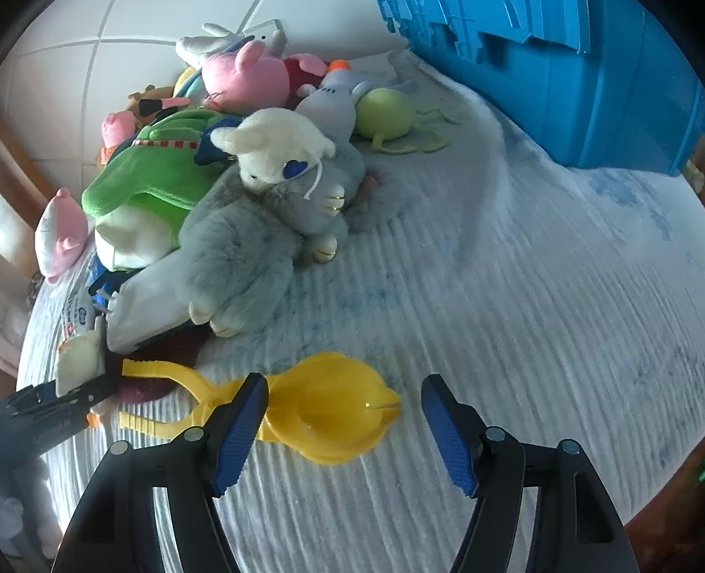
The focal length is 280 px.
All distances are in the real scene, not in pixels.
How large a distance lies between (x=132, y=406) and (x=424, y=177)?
0.31m

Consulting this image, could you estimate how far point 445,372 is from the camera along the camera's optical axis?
13.5cm

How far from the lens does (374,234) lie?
194 millimetres

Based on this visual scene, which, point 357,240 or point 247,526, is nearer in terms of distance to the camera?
point 247,526

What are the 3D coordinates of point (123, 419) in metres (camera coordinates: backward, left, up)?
(-0.138, 0.172, -0.096)

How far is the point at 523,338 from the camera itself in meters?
0.13

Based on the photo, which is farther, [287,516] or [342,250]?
[342,250]

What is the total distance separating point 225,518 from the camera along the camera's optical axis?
0.358 ft

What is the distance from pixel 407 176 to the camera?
22.2 centimetres

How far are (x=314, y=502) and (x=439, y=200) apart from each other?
21.5cm

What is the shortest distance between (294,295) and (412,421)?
0.353 feet

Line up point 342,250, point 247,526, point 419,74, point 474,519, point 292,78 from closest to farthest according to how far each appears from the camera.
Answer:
point 474,519 → point 247,526 → point 342,250 → point 292,78 → point 419,74

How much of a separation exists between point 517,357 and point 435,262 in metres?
0.08

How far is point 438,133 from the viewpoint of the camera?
9.90 inches

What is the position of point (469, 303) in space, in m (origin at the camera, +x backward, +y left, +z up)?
(-0.152, -0.068, -0.009)

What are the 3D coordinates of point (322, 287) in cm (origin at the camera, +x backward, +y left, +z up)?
(-18.1, 1.9, -0.1)

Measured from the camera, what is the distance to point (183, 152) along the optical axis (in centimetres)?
16.6

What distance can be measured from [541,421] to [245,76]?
1.175ft

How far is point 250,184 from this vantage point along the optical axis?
147mm

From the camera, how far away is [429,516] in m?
0.10

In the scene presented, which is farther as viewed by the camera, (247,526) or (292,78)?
(292,78)

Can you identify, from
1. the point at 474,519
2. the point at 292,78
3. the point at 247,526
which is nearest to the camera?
the point at 474,519

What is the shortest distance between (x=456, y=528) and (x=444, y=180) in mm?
238
